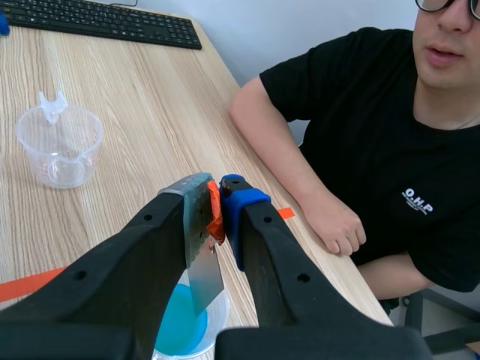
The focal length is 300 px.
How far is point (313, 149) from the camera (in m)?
0.640
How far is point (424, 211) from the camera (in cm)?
52.6
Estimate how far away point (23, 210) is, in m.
0.369
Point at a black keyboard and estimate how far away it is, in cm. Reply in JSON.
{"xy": [73, 16], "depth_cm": 61.8}
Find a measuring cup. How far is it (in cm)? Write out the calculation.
Location: (55, 146)
Edges: (36, 176), (81, 108)
Size in the image = √((81 − 36)² + (176 − 108)²) = 82 px
Physical size ≈ 10.7 cm
Distance from the camera = focal length × physical size ÷ size in the image = 300 × 10.7 ÷ 82 = 39.1 cm
